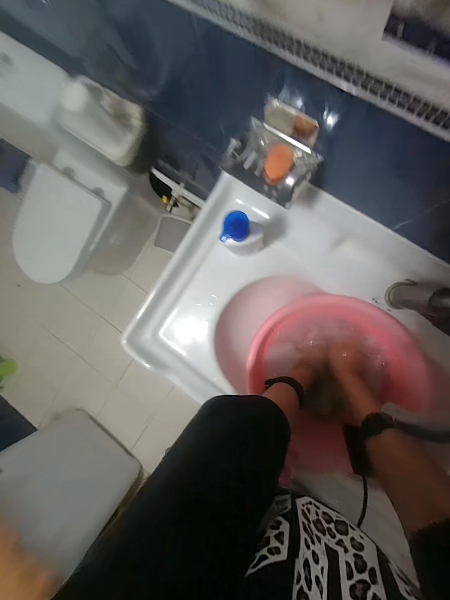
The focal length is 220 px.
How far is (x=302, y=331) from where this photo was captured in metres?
0.481

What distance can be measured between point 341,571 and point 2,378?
214.9 cm

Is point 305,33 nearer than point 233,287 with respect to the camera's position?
Yes

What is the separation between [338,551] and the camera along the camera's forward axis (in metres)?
0.220

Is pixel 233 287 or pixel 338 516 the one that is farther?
pixel 233 287

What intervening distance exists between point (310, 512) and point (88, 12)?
102.1 cm

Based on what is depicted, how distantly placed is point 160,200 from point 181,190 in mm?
207

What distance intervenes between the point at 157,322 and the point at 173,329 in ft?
0.126

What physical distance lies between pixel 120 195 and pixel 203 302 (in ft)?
2.329

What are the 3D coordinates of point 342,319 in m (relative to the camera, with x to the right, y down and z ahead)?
(0.251, 0.041, 0.476)

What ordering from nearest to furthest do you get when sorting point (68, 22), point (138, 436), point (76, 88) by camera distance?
1. point (76, 88)
2. point (68, 22)
3. point (138, 436)

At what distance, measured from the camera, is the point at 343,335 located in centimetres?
46.5

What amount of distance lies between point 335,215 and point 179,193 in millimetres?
808

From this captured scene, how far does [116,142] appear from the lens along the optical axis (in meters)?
0.510

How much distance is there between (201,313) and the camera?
505 mm

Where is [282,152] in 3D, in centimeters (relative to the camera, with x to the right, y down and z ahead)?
(7.8, -19.9, 30.3)

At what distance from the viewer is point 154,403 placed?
1.420m

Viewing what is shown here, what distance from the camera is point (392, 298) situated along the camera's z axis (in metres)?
0.408

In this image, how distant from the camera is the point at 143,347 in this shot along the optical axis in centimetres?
48.3

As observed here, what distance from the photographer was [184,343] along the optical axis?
50.1cm

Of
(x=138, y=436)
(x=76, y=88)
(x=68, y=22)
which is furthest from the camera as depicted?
(x=138, y=436)

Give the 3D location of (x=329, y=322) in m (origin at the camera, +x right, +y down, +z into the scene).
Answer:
(0.226, 0.048, 0.483)

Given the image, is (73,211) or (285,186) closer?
(285,186)
